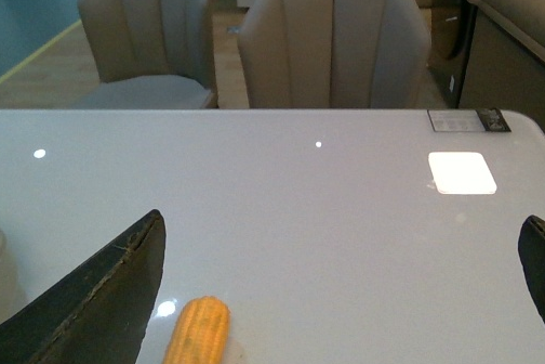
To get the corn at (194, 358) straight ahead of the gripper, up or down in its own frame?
Move down.

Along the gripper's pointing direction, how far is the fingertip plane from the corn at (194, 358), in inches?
Something like 5.7 in.

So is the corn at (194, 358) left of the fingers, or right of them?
Left, judging by the image.

